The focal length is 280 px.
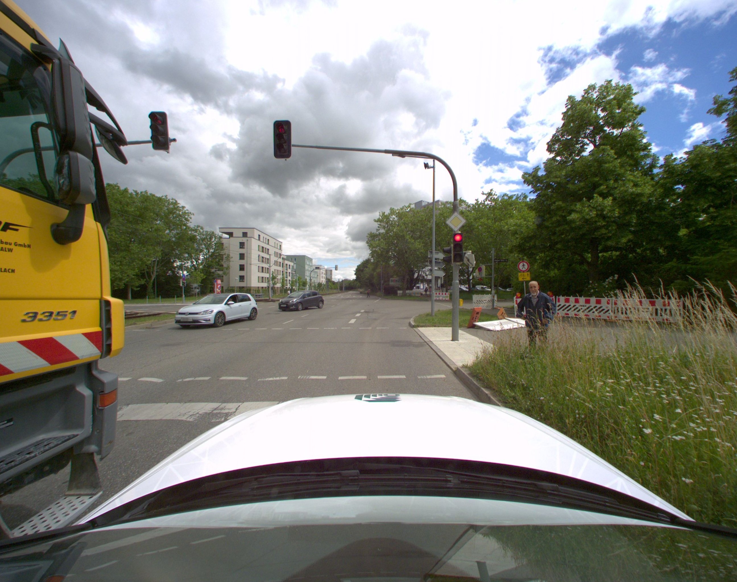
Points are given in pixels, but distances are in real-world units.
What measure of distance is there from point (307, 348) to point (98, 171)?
20.7ft

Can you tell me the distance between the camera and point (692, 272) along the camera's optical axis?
12.7 meters

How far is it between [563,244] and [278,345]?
47.6ft

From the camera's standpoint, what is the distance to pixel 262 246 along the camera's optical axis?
7878cm

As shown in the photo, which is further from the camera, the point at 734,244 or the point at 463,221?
the point at 734,244

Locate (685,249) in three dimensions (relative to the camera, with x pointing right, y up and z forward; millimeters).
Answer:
(13779, 1720, 12189)

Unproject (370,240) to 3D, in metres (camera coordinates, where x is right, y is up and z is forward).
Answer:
(-0.56, 7.88, 44.81)

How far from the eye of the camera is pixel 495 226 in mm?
31488

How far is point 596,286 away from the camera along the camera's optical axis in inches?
557

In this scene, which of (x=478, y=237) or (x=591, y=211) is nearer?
(x=591, y=211)

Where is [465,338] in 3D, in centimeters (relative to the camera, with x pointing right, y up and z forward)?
(270, -145, 815)

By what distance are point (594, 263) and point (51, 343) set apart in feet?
64.3

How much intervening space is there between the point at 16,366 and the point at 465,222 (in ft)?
26.0

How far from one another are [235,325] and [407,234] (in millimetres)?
38242

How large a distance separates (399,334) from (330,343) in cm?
262

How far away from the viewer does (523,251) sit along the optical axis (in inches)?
632

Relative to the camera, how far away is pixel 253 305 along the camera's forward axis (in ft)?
47.0

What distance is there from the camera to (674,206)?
13154 mm

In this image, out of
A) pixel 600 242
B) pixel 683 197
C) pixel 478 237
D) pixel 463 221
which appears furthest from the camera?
pixel 478 237

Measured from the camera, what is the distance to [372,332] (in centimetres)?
988

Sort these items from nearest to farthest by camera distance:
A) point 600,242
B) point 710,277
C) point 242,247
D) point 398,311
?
point 710,277 → point 600,242 → point 398,311 → point 242,247

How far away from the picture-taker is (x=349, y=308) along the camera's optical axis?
2247 centimetres
